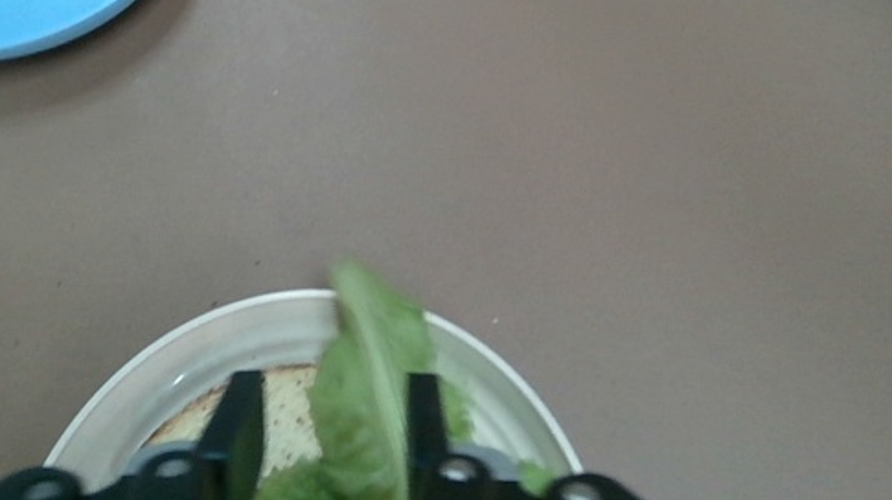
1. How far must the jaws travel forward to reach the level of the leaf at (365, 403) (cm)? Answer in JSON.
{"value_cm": 7.2}
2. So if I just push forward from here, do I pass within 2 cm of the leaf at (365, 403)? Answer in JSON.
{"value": false}
